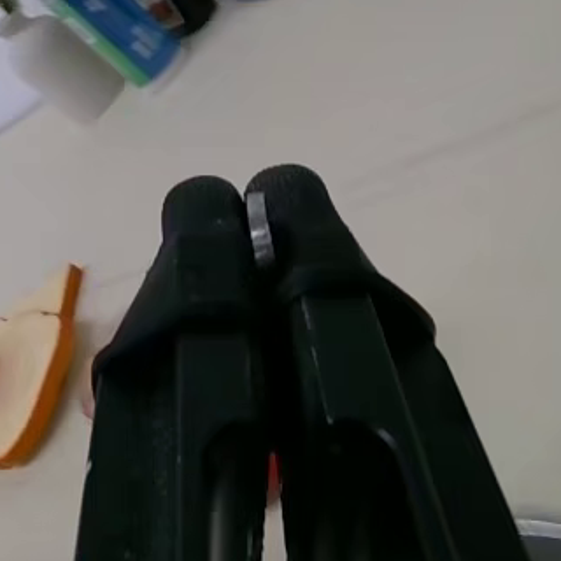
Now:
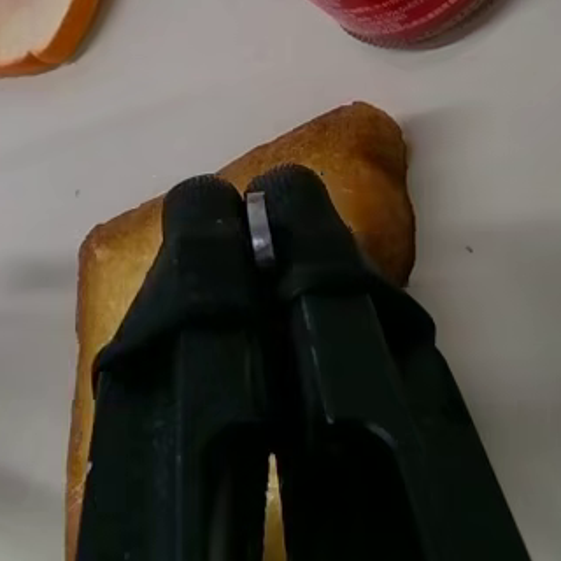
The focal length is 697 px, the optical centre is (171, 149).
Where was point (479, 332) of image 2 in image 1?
out of view
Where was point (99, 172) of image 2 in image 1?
out of view
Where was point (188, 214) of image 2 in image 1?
on the gripper
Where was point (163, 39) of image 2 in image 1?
hidden
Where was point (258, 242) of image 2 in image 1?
on the gripper
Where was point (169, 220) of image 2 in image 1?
on the gripper
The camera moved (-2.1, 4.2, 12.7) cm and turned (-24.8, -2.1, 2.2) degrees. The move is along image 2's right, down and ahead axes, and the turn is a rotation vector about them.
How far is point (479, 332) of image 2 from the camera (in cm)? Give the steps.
Match in image 1: out of view, so can't triangulate
Depth by eye ≈ 14.4 cm
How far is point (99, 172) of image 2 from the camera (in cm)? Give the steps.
Match in image 1: out of view, so can't triangulate
Depth by eye ≈ 27.8 cm
